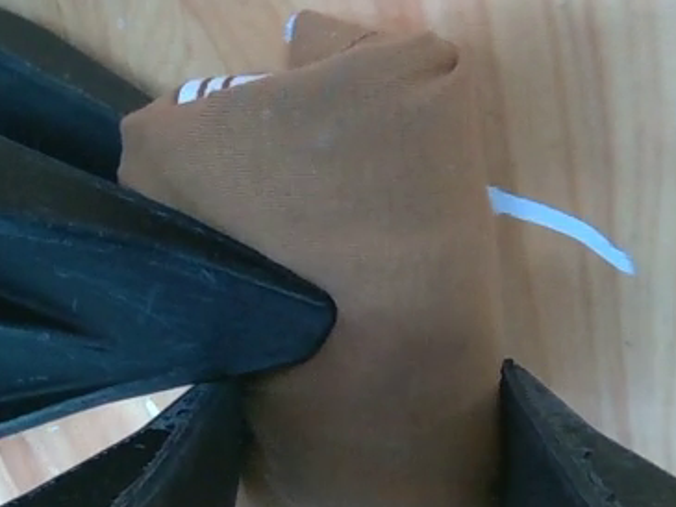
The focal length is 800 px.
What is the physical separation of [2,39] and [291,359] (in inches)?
2.90

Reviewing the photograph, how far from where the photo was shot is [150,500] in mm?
84

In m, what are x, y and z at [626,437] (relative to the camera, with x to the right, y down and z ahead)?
(0.055, 0.035, 0.147)

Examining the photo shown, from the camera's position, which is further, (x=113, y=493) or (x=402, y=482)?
(x=402, y=482)

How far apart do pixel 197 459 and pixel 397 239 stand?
43 millimetres

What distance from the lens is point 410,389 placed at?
0.410ft

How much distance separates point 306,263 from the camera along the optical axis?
0.397ft

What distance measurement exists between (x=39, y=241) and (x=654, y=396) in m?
0.106

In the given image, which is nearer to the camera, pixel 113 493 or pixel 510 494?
pixel 113 493

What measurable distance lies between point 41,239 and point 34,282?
12 mm

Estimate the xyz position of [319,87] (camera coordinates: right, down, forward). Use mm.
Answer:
(-3, -24, 116)

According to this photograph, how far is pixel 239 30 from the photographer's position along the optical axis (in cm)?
14.5

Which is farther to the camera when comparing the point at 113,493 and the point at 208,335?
the point at 208,335

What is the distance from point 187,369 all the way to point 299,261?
24 mm

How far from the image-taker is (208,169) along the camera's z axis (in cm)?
12.0

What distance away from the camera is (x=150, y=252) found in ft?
0.379

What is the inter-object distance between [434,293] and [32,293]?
2.39 inches

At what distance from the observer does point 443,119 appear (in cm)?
11.8

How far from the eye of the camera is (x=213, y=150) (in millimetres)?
119

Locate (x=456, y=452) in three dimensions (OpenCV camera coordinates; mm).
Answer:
(19, 32, 128)

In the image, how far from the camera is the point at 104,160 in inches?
5.39
